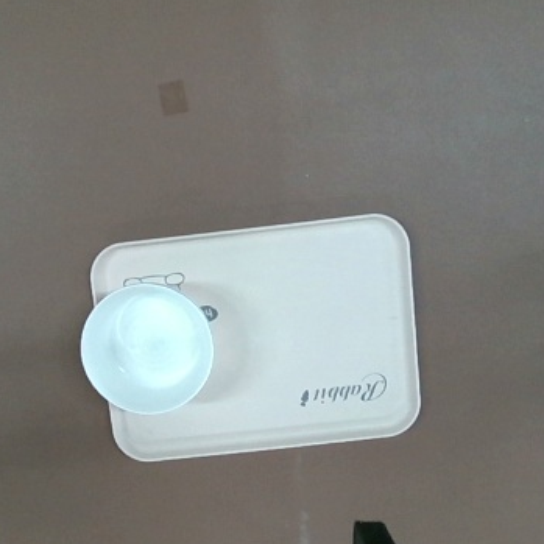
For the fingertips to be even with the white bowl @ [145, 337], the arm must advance 0.416 m.
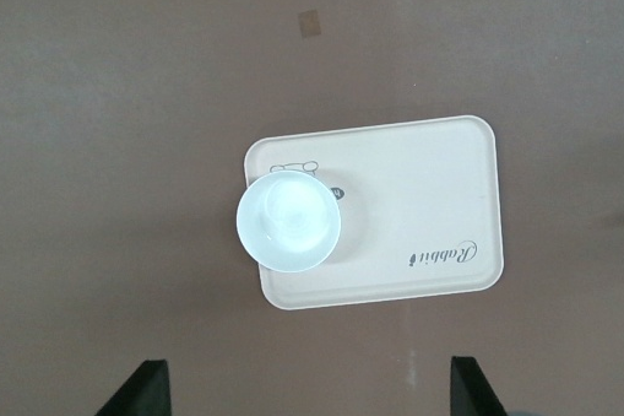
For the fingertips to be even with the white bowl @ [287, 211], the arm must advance 0.416 m.
